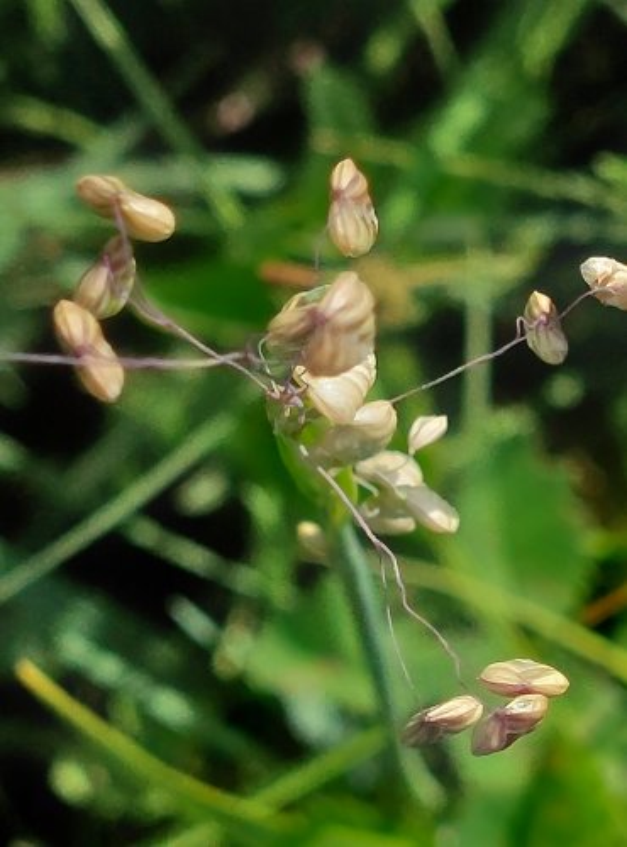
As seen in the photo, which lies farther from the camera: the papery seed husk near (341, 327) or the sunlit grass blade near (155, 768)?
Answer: Looks like the sunlit grass blade.
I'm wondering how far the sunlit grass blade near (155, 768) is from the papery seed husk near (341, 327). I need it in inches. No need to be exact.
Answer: Just about 2 inches.
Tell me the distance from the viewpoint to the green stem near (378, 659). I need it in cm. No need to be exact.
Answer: The camera is 10 centimetres from the green stem near (378, 659).
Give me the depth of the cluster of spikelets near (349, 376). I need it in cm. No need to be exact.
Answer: The camera is 8 centimetres from the cluster of spikelets near (349, 376).
